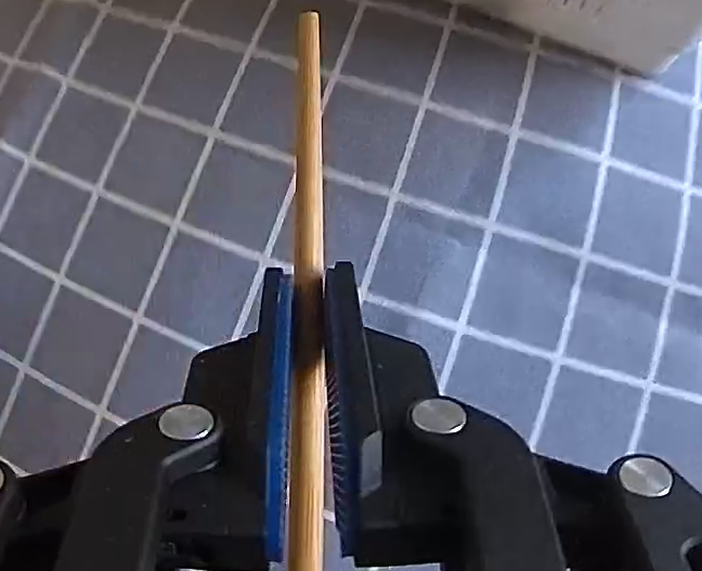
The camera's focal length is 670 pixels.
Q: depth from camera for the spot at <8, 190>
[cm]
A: 18.0 cm
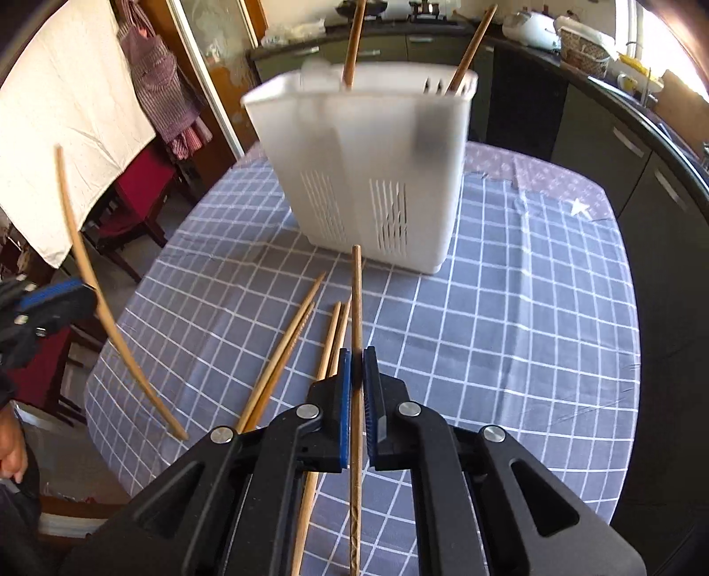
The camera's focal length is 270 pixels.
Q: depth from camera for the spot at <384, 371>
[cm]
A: 19.7 cm
